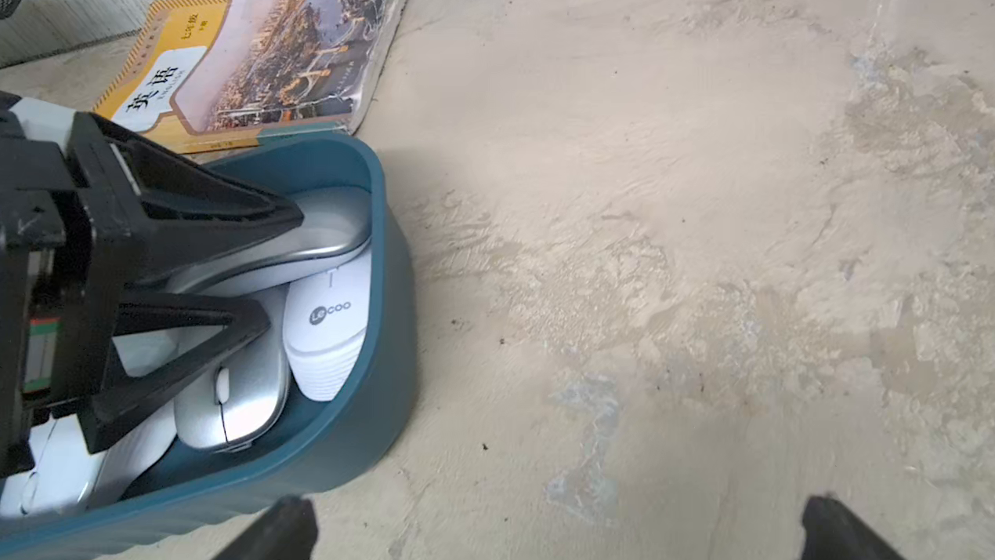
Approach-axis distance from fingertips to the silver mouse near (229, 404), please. 12.7 centimetres.
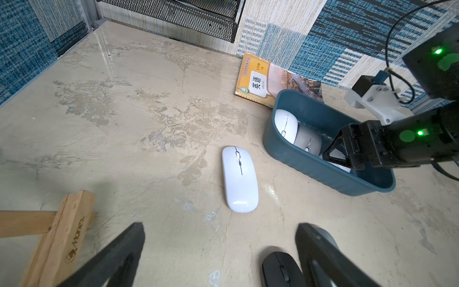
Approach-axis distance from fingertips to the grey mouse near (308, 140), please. 25.1 centimetres.
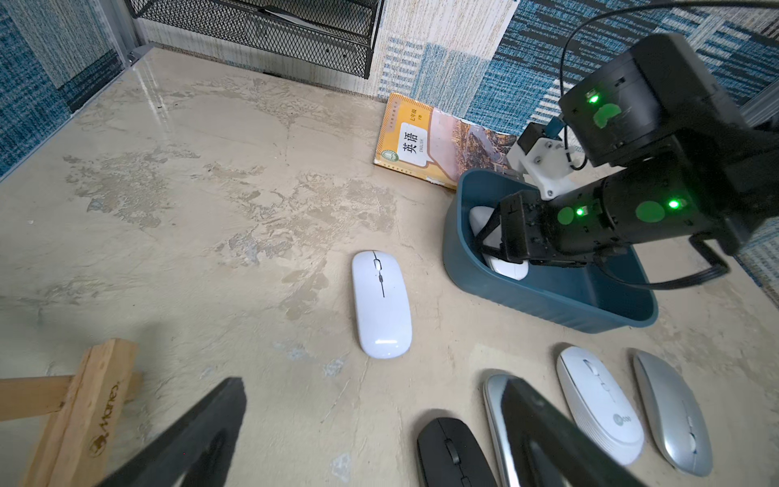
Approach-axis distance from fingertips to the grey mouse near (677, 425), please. 11.1 centimetres.
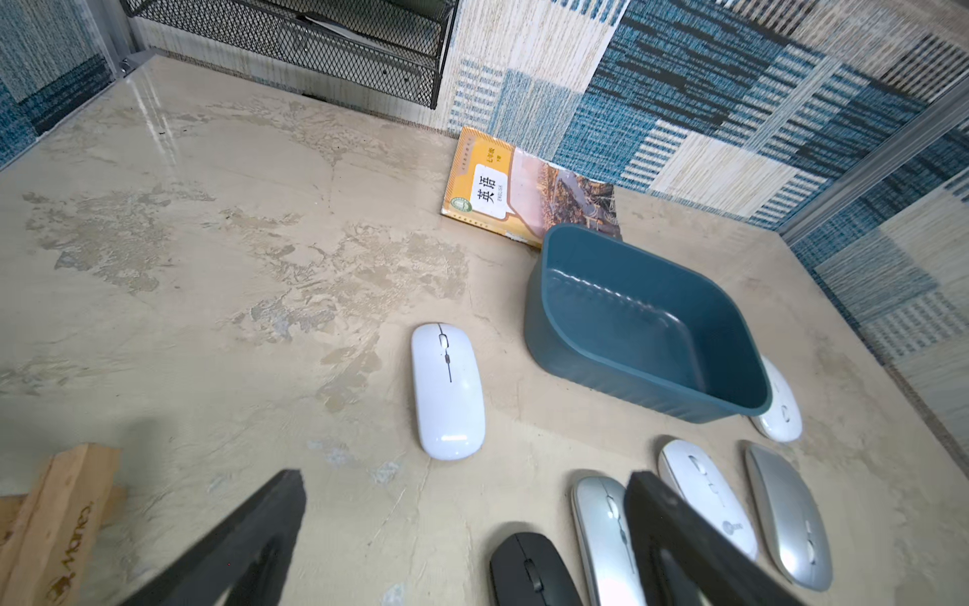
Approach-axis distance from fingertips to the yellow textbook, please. 41.4 centimetres.
